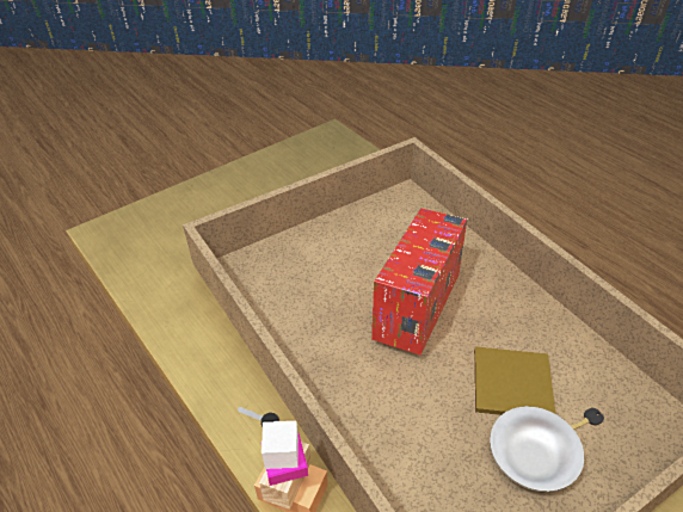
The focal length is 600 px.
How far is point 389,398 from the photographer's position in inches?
28.02

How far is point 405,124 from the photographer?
249.5 cm

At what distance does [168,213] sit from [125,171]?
4.719 feet

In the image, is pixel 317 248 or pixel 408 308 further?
pixel 317 248

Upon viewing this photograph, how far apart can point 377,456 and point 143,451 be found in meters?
0.977

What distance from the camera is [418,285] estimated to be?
2.258ft

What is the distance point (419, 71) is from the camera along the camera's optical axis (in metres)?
2.835

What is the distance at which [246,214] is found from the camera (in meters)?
0.870

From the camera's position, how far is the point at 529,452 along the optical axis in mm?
654

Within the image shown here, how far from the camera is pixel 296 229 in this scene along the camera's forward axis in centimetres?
93.3

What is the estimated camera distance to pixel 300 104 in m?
2.625

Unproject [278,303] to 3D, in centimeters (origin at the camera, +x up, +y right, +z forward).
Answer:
(-6.5, -8.5, 82.3)

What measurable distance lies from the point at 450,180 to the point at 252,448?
494 mm

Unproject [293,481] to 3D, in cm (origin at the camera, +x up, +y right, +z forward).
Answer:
(-21.5, -4.6, 57.5)

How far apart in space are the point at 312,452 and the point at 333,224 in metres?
0.382

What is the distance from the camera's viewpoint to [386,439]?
673 mm

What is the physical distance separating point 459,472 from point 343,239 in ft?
1.292

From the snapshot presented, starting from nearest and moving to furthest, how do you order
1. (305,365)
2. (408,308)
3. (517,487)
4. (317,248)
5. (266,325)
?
(517,487), (408,308), (305,365), (266,325), (317,248)

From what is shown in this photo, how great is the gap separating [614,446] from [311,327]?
0.384 metres

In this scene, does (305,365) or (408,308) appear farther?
(305,365)

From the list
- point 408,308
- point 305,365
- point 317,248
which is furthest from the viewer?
point 317,248

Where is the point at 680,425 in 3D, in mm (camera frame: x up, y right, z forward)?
(-193, 385, 678)

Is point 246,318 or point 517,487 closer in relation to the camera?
point 517,487
